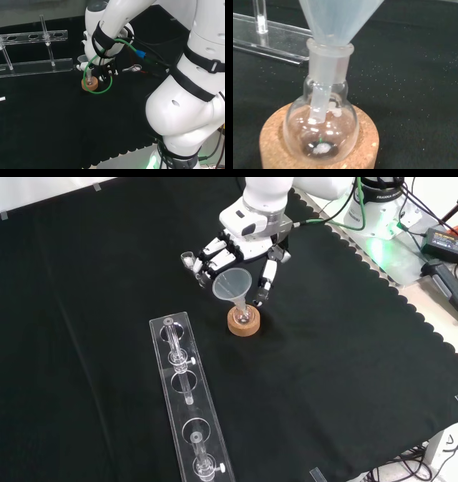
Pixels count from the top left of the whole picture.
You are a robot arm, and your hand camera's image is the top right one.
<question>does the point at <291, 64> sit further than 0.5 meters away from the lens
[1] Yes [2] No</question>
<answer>[2] No</answer>
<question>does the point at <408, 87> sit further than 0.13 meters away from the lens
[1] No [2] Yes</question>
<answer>[2] Yes</answer>
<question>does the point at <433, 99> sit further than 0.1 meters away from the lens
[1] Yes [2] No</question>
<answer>[1] Yes</answer>
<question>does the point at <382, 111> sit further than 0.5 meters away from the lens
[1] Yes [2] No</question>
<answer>[2] No</answer>
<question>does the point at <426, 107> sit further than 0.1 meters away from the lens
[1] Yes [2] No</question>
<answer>[1] Yes</answer>
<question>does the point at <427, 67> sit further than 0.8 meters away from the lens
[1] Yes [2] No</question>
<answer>[2] No</answer>
